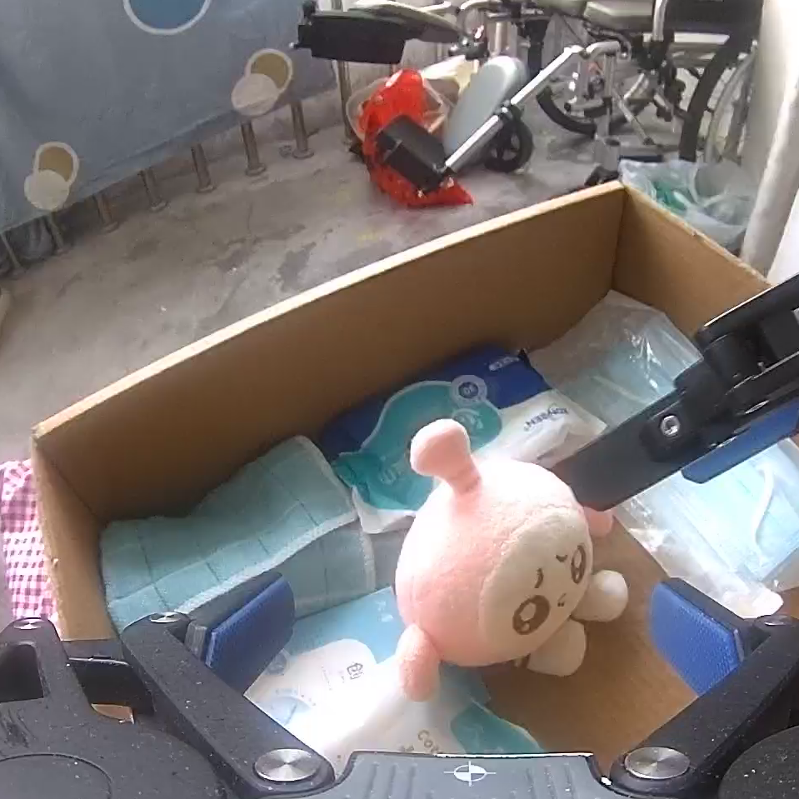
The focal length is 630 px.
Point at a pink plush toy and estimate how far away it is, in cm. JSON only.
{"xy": [501, 564], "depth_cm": 23.1}
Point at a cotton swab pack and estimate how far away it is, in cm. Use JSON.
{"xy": [347, 689], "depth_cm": 24.7}
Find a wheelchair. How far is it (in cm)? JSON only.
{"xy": [638, 31], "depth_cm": 89.2}
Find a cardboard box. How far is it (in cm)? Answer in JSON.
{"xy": [338, 322], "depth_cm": 29.8}
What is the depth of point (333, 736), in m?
0.232
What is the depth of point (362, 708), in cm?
24.0
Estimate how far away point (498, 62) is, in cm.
92.3
